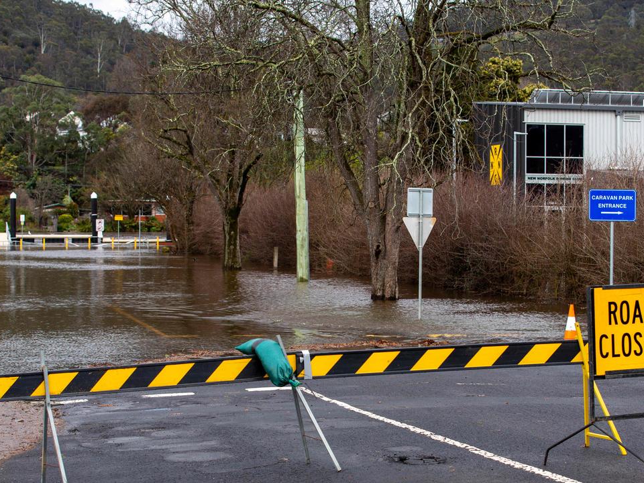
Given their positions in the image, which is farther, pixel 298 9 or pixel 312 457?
pixel 298 9

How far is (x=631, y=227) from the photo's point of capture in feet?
75.2

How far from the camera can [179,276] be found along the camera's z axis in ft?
123

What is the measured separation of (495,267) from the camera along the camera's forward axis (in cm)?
2910

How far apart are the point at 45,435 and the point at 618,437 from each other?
435 centimetres

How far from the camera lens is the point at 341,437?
27.1ft

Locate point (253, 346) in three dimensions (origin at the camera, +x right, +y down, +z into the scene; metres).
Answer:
(-0.50, 0.76, 6.74)

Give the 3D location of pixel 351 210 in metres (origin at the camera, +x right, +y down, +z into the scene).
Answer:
(1.10, -1.15, 34.86)

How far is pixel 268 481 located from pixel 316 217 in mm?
34189

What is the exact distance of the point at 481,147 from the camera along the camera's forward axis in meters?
47.2

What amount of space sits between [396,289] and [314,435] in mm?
17122

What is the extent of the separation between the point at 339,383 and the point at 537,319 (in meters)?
10.7

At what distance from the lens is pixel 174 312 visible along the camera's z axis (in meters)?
23.1

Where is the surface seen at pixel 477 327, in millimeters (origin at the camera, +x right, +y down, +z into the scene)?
(3310, 1824, 19571)

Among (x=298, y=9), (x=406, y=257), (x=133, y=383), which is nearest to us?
(x=133, y=383)

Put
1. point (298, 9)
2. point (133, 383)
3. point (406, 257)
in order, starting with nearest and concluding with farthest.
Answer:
1. point (133, 383)
2. point (298, 9)
3. point (406, 257)

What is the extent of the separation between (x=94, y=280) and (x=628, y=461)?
97.6 ft

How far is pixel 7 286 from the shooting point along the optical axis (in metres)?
31.5

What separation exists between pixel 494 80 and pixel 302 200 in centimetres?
1087

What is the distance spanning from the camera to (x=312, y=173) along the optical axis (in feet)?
134

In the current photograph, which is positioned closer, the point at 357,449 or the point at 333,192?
the point at 357,449

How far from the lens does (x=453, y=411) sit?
9.52 meters
